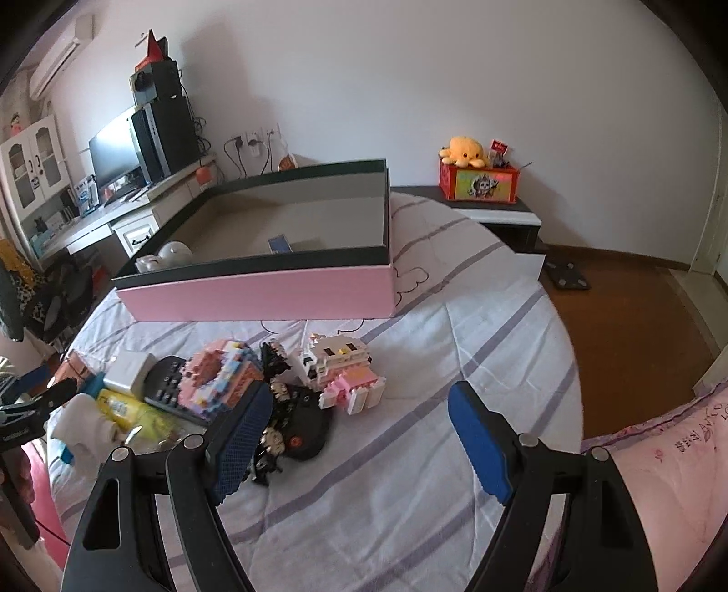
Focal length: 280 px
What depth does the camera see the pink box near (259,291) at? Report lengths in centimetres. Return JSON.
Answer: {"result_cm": 19.7}
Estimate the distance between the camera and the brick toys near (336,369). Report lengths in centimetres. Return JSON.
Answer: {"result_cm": 14.5}
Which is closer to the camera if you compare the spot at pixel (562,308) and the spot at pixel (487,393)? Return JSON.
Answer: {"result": "spot at pixel (487,393)"}
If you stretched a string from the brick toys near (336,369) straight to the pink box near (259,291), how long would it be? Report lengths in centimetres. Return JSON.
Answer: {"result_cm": 9.2}
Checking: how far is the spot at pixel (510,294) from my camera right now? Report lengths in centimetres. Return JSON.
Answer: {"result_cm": 20.2}
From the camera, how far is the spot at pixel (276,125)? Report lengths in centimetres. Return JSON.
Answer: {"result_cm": 102.9}
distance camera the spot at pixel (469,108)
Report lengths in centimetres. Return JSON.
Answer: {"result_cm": 91.4}
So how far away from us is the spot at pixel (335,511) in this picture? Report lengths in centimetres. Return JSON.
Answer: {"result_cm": 11.1}
